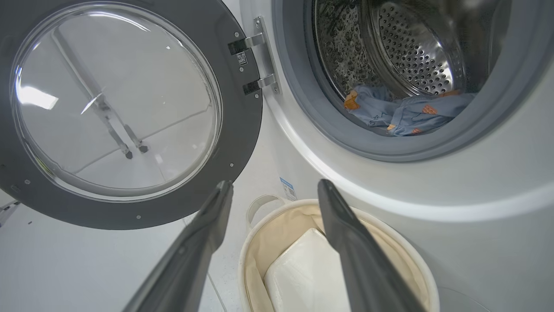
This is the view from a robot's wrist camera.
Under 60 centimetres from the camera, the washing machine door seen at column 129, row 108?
yes
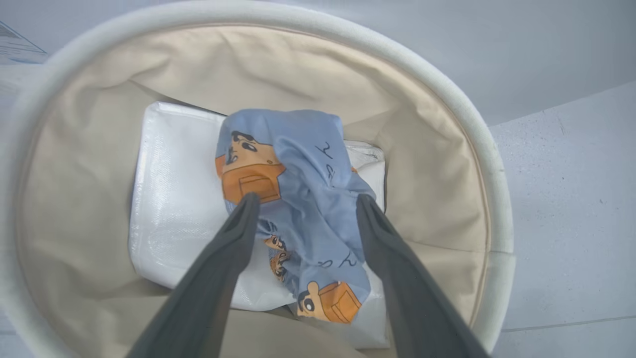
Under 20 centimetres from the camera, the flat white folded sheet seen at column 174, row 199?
no
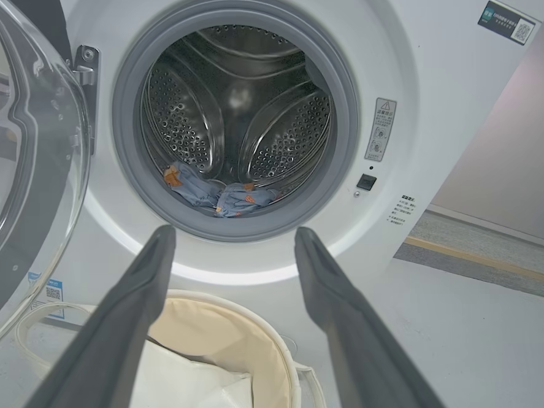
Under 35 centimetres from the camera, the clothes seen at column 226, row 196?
no
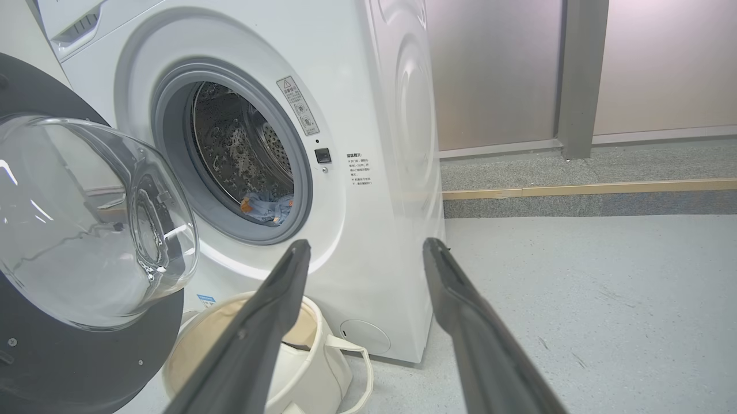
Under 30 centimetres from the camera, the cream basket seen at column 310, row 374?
no
